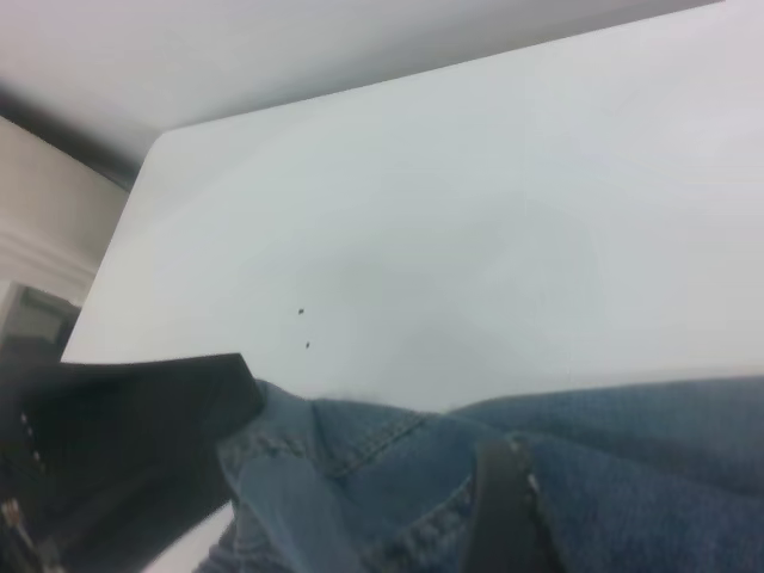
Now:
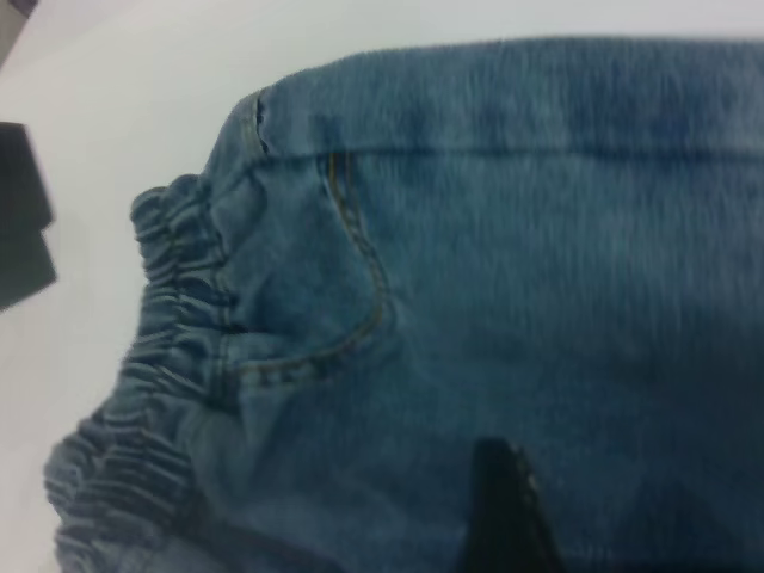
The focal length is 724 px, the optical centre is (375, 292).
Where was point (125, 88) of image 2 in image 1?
[223, 240]
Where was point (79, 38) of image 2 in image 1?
[179, 201]
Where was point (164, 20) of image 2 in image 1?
[249, 178]
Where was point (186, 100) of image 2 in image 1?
[276, 245]
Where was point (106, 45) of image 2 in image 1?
[203, 205]
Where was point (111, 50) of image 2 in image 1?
[208, 208]
